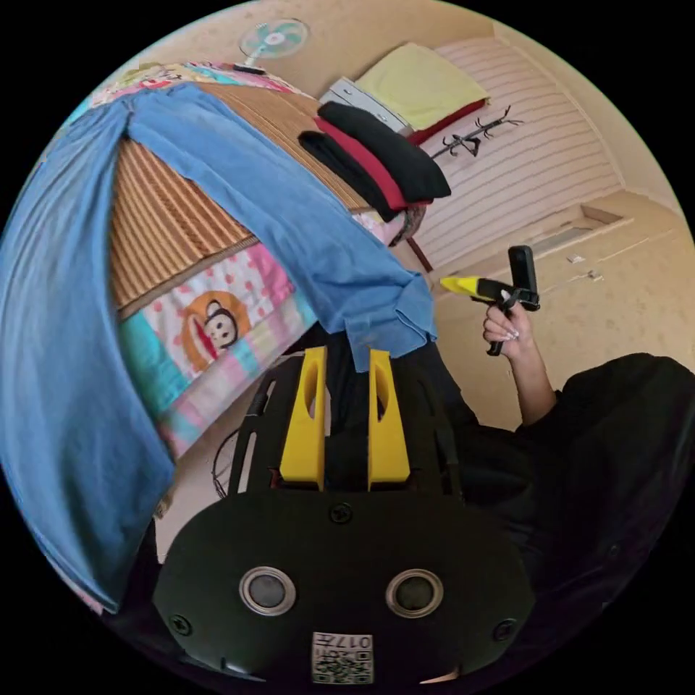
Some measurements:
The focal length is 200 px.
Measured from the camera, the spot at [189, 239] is 0.193 m away.
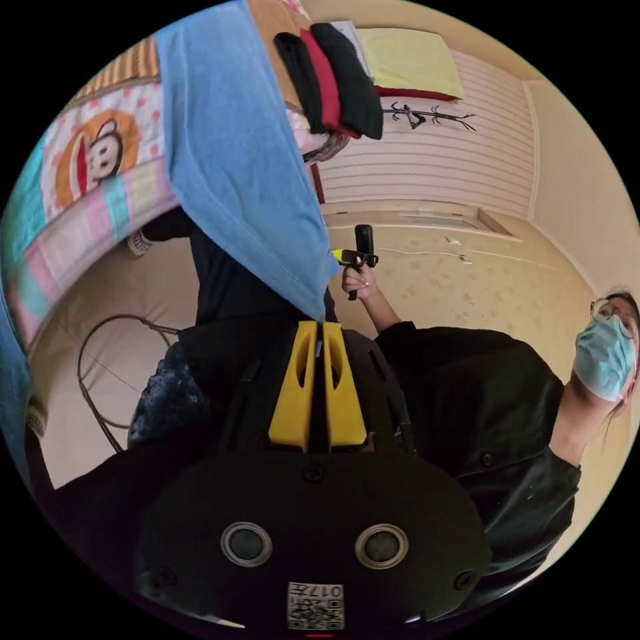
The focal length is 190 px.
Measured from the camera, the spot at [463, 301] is 0.896 m away.
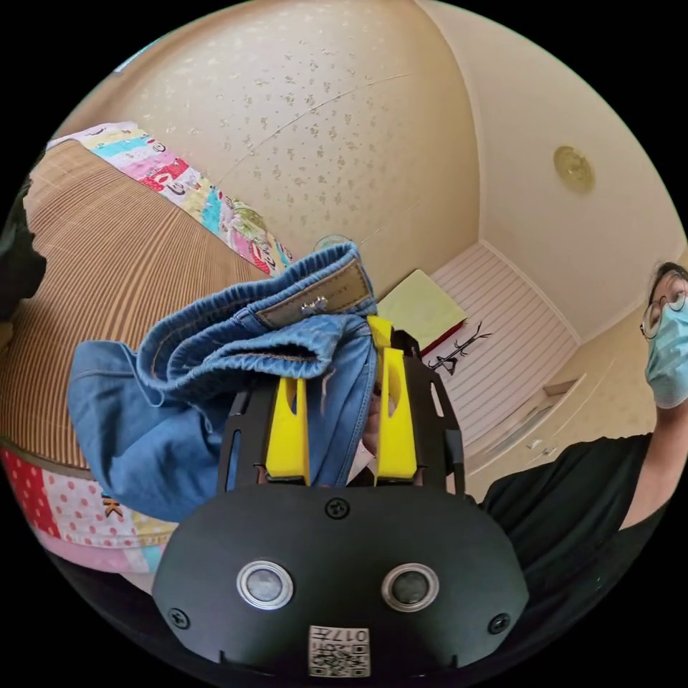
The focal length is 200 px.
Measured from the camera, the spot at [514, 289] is 2.317 m away.
